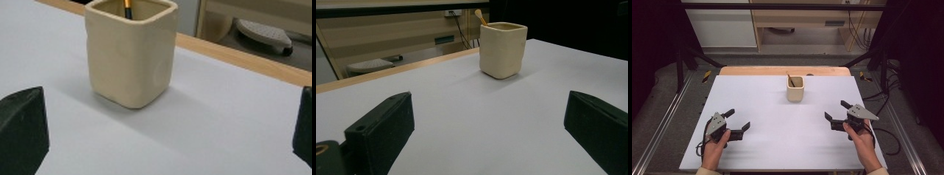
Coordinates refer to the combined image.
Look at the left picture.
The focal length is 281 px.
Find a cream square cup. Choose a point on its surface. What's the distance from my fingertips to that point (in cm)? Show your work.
Where the fingertips would meet: pixel (168, 97), depth ~ 11.2 cm
Cream square cup: pixel (132, 48), depth ~ 26.5 cm
Forward = object depth - fingertip depth = 26.5 - 11.2 = 15.3 cm
Right of the fingertips ~ -2.2 cm
Down from the fingertips ~ -3.7 cm
Distance = sqrt(forward**2 + right**2 + down**2) = sqrt(15.3**2 + (-2.2)**2 + (-3.7)**2) = 15.9 cm
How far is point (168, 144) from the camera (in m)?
0.27
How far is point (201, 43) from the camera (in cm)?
52.5
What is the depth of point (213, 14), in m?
1.66
